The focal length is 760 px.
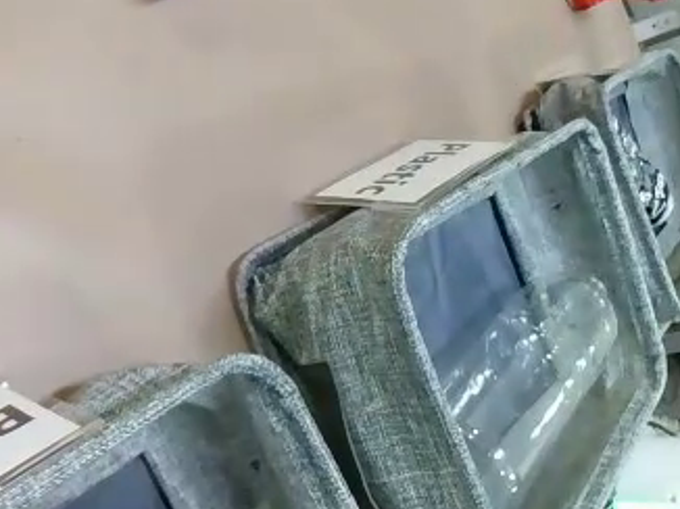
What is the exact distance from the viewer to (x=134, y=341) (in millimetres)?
348

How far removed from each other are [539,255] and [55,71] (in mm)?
381

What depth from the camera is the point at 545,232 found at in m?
0.57

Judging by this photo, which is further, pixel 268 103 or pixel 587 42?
pixel 587 42

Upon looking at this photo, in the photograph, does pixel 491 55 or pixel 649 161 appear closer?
pixel 491 55

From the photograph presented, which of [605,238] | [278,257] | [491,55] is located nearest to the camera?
[278,257]

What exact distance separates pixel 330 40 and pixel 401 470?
0.937 ft

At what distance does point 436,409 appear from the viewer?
327 mm

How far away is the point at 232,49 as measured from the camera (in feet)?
1.41

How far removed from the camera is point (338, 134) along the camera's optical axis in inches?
18.88

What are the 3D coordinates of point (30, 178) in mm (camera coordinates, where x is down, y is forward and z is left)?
(-37, 327, 142)

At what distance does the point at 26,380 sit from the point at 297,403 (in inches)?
4.70

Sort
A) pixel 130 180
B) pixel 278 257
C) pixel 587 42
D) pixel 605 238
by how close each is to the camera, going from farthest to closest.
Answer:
pixel 587 42 > pixel 605 238 > pixel 278 257 > pixel 130 180

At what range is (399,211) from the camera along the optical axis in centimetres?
37.5

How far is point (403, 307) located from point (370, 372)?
39mm

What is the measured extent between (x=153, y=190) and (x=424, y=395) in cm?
16.8

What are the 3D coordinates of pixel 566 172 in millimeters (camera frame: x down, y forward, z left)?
(-64, 551, -169)

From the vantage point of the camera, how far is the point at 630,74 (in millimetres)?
647

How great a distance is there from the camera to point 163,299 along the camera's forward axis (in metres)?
0.36

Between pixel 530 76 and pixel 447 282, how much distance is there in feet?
0.89

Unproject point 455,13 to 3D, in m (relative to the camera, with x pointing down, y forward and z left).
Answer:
(-0.203, 0.610, -0.092)

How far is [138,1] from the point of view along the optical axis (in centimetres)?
38.9

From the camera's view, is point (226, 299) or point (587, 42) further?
point (587, 42)
